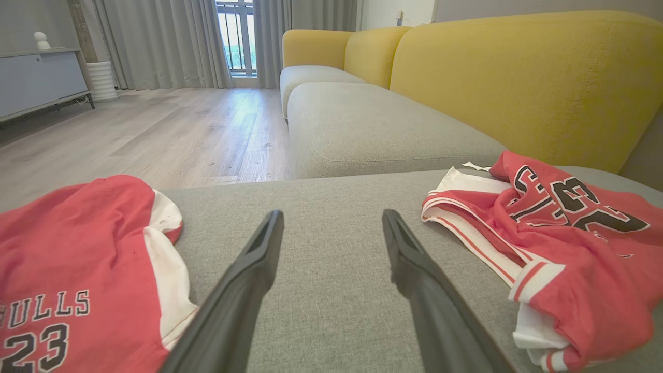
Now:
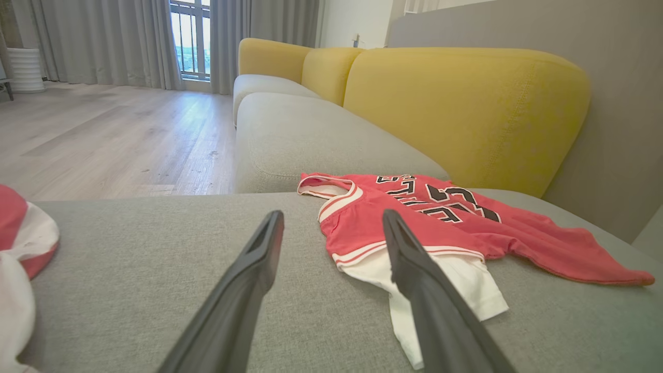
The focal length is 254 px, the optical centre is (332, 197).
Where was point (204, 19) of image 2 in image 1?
[248, 17]
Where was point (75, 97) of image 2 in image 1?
[144, 102]
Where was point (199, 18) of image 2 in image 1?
[243, 16]
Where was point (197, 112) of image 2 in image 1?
[248, 108]
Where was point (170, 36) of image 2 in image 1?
[219, 37]
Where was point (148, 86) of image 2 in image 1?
[203, 87]
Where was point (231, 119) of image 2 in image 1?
[279, 112]
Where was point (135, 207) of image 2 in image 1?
[230, 192]
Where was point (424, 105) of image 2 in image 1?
[481, 80]
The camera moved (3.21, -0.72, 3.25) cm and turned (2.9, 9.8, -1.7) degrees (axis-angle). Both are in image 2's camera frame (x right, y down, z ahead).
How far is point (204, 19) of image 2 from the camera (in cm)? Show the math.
In image 1: (248, 17)
Lens distortion: small
Corrected for the turn = (248, 17) rotated by (-2.9, -9.8, 1.7) degrees = (206, 21)
Disparity in x = 206 − 204 = 2 px, too small to triangulate
Depth by eye ≈ 287.8 cm
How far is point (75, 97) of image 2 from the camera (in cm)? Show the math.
In image 1: (144, 102)
Lens distortion: too large to triangulate
Depth by eye ≈ 208.3 cm
